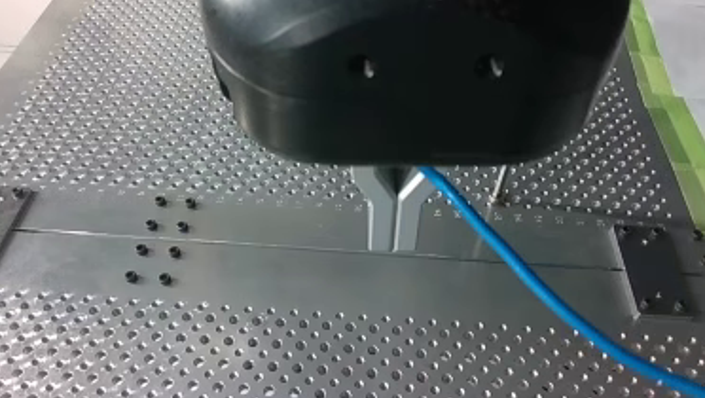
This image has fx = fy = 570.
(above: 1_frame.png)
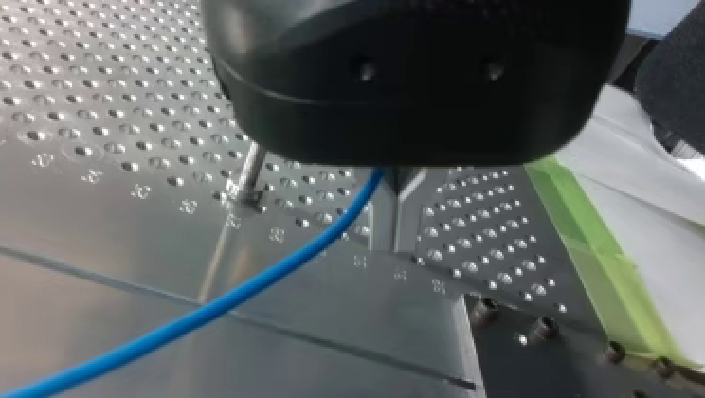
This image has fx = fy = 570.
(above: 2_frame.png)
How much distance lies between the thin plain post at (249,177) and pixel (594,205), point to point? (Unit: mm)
283 mm
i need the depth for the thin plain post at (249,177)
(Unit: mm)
263 mm
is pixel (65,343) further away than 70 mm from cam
yes
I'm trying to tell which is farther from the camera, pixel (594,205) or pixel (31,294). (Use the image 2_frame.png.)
pixel (594,205)
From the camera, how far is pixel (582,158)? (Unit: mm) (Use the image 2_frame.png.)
522 mm
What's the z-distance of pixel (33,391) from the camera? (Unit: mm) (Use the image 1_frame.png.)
444 mm
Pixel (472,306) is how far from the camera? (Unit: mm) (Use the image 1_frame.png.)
505 mm
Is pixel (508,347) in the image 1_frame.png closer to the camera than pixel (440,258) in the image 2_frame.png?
no
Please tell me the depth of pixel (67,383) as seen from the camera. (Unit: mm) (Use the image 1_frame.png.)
450 mm
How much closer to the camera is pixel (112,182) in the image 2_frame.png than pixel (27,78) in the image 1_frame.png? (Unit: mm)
459 mm
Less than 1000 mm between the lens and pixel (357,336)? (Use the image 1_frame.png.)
yes
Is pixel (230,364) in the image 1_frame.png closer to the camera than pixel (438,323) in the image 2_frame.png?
no
